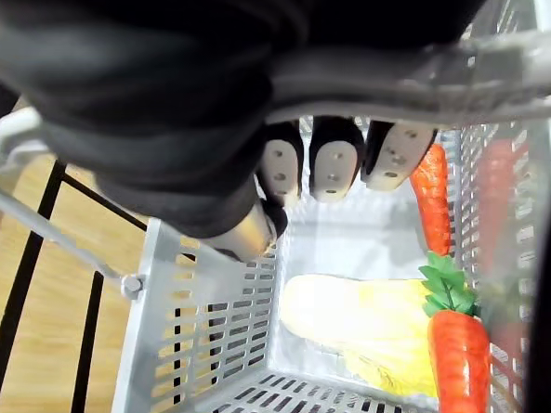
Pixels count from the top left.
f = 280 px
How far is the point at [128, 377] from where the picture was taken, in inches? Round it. 7
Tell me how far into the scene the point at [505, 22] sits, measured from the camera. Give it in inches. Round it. 6
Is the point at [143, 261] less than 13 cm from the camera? no
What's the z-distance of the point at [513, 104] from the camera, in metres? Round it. 0.05
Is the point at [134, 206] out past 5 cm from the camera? yes
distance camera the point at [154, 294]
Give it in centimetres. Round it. 20
